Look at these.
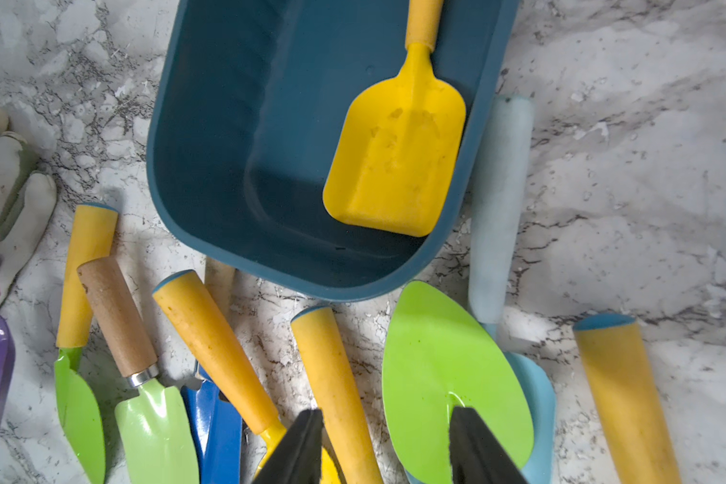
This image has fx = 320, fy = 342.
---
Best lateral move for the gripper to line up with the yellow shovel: left.
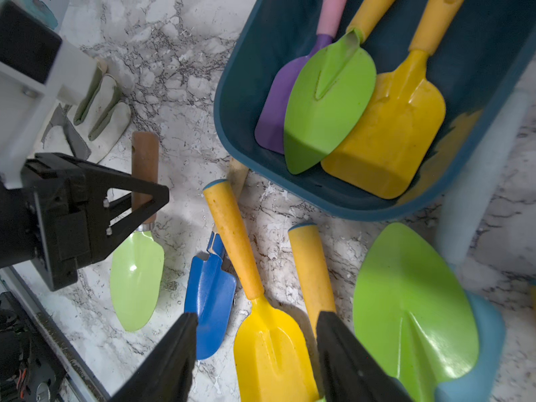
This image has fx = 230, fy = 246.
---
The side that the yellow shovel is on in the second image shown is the right.
